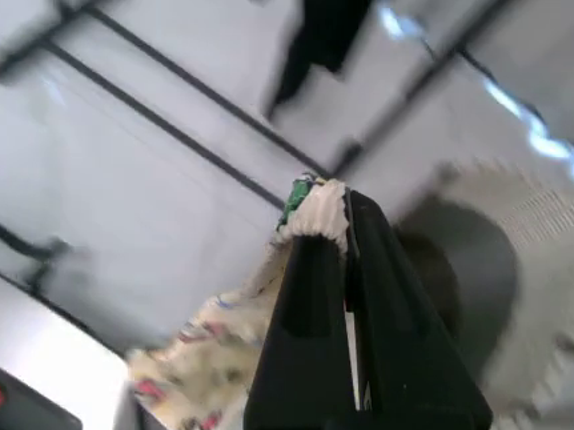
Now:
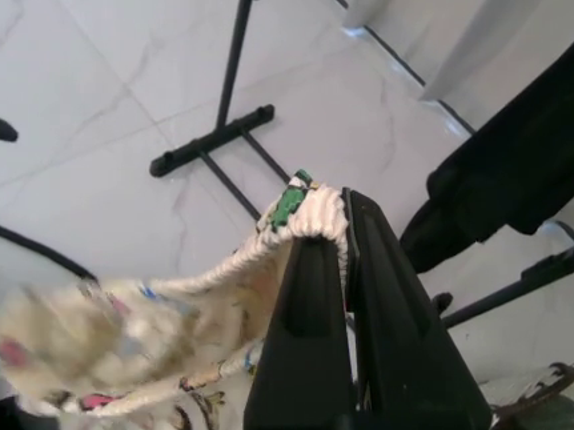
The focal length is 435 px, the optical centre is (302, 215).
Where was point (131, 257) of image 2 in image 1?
out of view
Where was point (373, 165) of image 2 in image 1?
[253, 23]
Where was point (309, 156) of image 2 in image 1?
[179, 26]
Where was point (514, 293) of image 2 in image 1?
[397, 110]
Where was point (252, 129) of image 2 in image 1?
[104, 6]
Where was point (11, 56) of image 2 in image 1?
out of view
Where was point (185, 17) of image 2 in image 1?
out of view
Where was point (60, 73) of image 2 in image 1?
out of view
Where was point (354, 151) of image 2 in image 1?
[229, 11]
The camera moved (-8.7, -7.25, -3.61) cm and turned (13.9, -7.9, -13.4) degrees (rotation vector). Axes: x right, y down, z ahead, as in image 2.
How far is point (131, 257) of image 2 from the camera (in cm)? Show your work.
Match in image 1: out of view, so can't triangulate
Depth by eye ≈ 96.8 cm
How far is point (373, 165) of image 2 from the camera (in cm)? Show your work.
Match in image 1: (253, 23)
Lens distortion: small
Corrected for the turn = (253, 23) rotated by (-13.9, 7.9, 13.4) degrees = (345, 139)
Disparity in x = 345 - 373 = -28 px
Pixels from centre = 345 - 302 = 43 px
Depth = (focal length * move right - pixels from centre * move ahead) / disparity = (435 * (-8.7) - 43 * (-3.61)) / (-28) = (-3784.5 - (-155.23)) / (-28) = -3629.27 / (-28) = 129.6 cm
